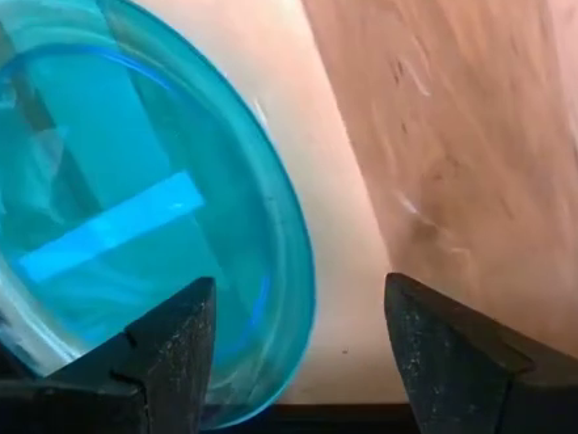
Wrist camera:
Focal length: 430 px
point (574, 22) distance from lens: 8 centimetres
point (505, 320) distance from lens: 12 centimetres
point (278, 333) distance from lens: 14 centimetres
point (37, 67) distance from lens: 13 centimetres
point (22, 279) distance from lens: 17 centimetres
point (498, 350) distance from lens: 7 centimetres
